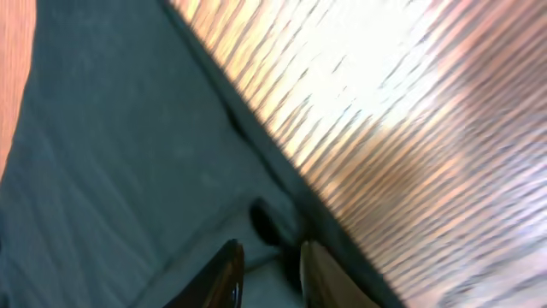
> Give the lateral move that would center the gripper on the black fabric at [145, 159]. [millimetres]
left 80mm
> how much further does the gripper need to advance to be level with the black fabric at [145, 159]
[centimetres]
8.6cm
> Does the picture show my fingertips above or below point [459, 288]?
above
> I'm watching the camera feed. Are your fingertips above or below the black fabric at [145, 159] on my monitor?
below
